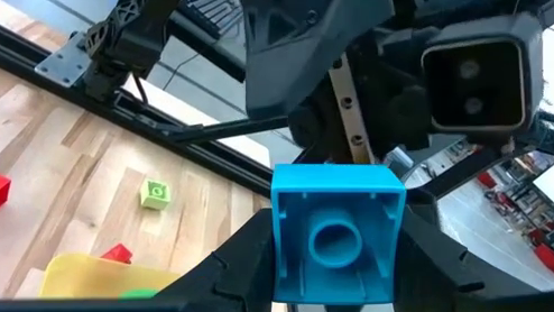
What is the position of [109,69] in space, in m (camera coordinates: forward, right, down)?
(0.550, -0.249, -0.129)

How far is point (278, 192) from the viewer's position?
0.09m

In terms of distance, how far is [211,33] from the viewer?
990 mm

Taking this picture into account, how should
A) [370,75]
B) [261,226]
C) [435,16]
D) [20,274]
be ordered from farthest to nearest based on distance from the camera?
1. [20,274]
2. [435,16]
3. [370,75]
4. [261,226]

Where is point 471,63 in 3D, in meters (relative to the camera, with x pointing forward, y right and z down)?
(0.158, 0.086, -0.041)

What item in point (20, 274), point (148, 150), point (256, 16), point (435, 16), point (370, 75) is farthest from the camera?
point (148, 150)

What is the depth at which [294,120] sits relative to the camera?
0.665ft

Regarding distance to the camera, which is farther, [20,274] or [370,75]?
[20,274]

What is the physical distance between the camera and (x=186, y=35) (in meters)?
0.97

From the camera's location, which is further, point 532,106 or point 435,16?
point 435,16

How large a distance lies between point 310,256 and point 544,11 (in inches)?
7.49

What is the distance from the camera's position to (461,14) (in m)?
0.20

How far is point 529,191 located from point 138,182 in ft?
16.04

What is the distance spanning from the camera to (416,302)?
73 mm

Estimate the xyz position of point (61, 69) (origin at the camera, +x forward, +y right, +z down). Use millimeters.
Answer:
(566, -330, -133)

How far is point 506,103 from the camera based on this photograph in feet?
0.51

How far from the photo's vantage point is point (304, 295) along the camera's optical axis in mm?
96

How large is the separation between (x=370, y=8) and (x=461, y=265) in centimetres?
10.2

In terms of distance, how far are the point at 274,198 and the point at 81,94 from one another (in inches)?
22.33

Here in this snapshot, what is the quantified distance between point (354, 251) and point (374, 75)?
106 mm

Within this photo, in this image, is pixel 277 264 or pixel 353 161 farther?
pixel 353 161

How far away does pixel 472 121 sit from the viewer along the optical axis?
167 mm

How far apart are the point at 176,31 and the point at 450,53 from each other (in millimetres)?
914
